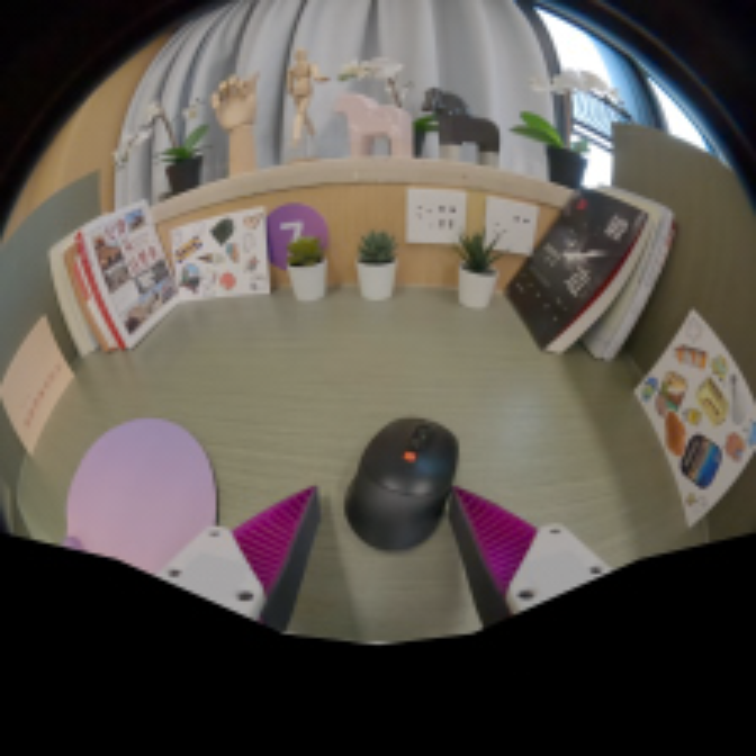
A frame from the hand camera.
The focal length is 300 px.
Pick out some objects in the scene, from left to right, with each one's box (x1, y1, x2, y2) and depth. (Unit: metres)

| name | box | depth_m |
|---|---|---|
| purple round disc | [267, 202, 327, 270] | 0.406 |
| small potted succulent | [287, 236, 327, 300] | 0.402 |
| small potted succulent | [358, 230, 398, 300] | 0.392 |
| small potted succulent | [456, 233, 503, 310] | 0.378 |
| black hardcover book | [506, 189, 648, 354] | 0.283 |

